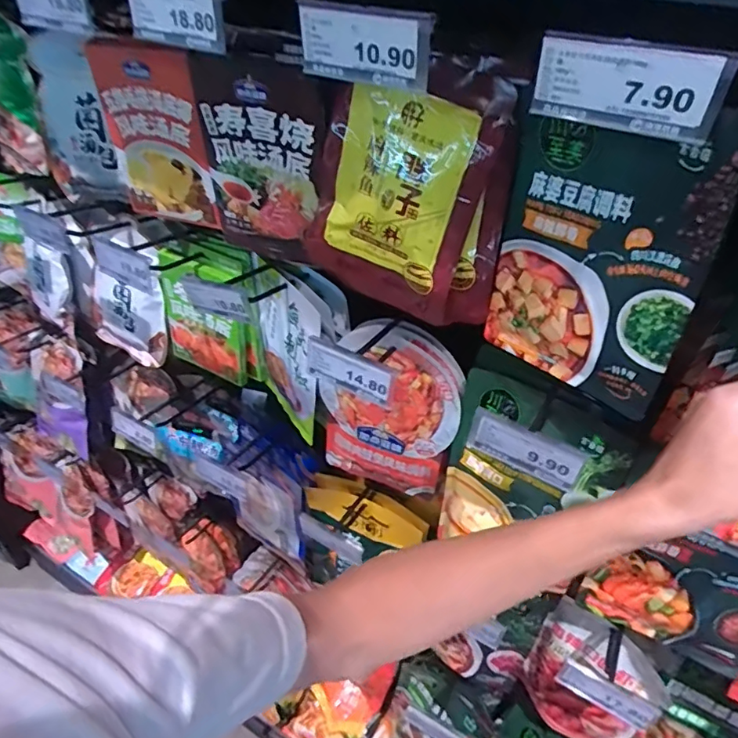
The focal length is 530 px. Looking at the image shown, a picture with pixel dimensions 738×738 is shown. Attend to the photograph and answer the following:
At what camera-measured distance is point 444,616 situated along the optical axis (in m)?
0.35

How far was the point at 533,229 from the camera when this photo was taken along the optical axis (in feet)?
1.47

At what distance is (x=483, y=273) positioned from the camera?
50.3 centimetres

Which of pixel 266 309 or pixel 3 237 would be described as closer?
pixel 266 309

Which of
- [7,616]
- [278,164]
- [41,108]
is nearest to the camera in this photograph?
[7,616]

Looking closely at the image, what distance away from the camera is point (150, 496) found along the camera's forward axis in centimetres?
124.9

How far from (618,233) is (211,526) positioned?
101.5 cm

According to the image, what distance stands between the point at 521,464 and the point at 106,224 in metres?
0.68

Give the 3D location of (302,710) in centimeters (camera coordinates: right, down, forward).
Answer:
(-15.3, 77.8, 120.4)

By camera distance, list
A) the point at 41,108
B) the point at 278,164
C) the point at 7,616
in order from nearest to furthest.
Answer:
the point at 7,616
the point at 278,164
the point at 41,108

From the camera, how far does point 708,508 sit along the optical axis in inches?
12.08

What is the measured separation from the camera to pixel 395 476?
71.7cm

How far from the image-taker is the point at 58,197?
83.1 cm

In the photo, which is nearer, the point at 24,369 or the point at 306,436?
the point at 306,436

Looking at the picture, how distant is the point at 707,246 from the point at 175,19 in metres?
0.41

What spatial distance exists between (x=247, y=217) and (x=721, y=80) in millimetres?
468

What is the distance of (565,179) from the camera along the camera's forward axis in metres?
0.41

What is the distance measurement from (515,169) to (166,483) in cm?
108.2

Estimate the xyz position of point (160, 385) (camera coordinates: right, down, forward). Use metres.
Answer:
(-0.404, 0.031, 1.021)

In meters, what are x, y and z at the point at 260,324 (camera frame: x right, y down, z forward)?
(-0.157, -0.064, 0.766)

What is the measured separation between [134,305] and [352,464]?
16.62 inches

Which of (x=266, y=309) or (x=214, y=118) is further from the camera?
(x=266, y=309)

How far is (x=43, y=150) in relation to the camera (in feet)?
2.39
